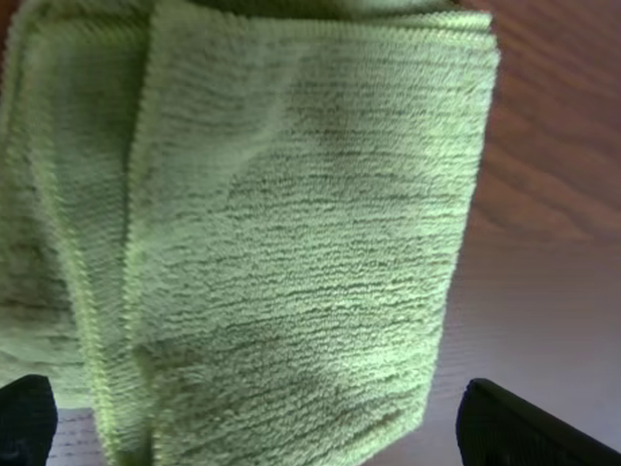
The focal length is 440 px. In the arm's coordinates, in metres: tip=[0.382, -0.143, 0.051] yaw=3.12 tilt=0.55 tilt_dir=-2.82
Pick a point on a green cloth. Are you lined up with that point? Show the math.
Green cloth: at (238, 153)
Where the gripper would land: (184, 329)
Offset right in the picture: about 0.017 m
Offset up in the picture: about 0.049 m
Picture right, in the arm's axes = (cos(yaw), sin(yaw)) = (cos(3.12), sin(3.12)) = (-1.000, 0.022)
Picture up, in the arm's axes = (-sin(yaw), cos(yaw)) = (-0.022, -1.000)
Move = offset right * picture right + offset up * picture up = 0.017 * (-1.000, 0.022) + 0.049 * (-0.022, -1.000) = (-0.018, -0.049) m
New position = tip + move = (0.382, -0.143) + (-0.018, -0.049) = (0.364, -0.192) m
Length of the move = sqrt((-0.018)^2 + (-0.049)^2) = 0.052 m
Lined up (within 0.02 m)? 0.052 >= 0.02, so no
